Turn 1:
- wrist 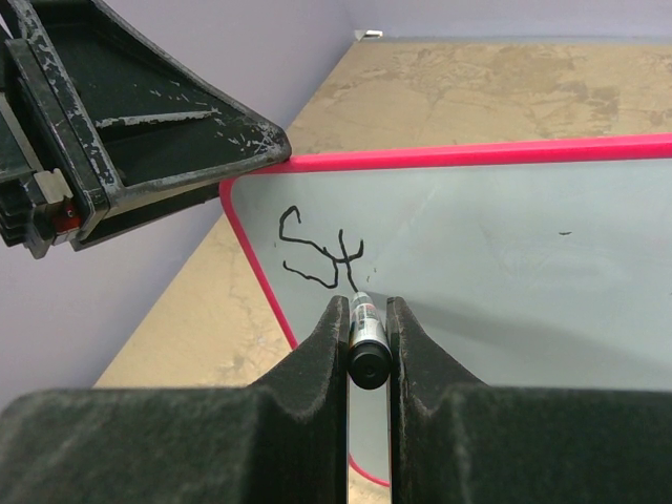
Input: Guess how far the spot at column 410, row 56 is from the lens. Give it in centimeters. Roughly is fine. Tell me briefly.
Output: Looks like 69 cm.
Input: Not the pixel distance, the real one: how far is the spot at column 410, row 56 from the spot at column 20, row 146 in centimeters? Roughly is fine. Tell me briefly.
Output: ~65 cm
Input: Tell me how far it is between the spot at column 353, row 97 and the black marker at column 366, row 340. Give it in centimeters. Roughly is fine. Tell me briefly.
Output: Straight line: 63 cm.
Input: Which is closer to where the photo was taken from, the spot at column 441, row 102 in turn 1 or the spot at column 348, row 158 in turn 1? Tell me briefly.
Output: Closer: the spot at column 348, row 158 in turn 1
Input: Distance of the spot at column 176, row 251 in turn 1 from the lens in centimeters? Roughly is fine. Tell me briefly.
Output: Roughly 65 cm from the viewpoint.
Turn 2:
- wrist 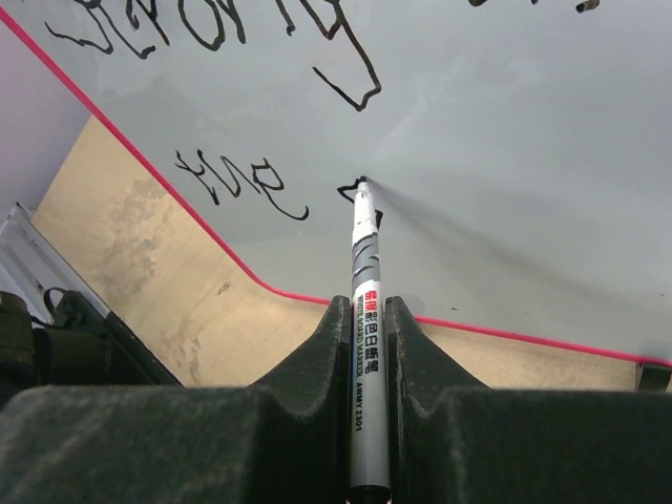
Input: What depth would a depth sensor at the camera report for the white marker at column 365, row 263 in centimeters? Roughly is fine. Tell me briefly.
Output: Somewhere near 15 cm.
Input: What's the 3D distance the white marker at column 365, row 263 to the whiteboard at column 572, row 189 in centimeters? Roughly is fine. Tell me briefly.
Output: Around 8 cm.
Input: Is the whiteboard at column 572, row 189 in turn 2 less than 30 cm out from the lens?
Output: Yes.
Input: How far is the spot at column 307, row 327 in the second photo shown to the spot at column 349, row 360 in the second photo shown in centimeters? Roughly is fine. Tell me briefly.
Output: It's about 27 cm.
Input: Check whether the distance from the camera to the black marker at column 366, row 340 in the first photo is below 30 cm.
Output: Yes.
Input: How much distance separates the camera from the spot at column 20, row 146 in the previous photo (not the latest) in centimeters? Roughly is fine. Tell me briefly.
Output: Somewhere near 13 cm.
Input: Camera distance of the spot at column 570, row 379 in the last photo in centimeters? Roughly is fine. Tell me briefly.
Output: Approximately 26 cm.
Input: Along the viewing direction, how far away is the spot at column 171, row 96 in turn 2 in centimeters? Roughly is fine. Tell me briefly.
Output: The camera is 21 cm from the spot at column 171, row 96 in turn 2.
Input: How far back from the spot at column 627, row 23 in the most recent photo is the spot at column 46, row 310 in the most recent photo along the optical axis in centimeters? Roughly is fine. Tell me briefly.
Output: By about 42 cm.
